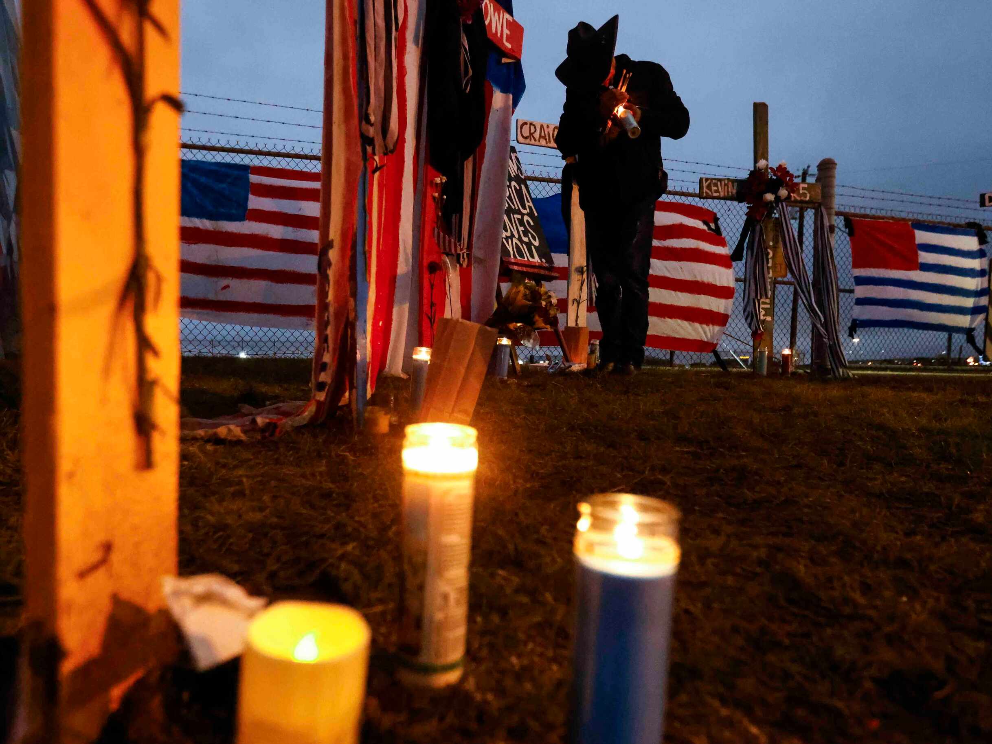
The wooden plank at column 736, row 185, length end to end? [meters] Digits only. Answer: 0.66
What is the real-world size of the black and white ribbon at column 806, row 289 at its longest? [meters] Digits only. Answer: 0.94
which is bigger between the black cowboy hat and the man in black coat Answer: man in black coat
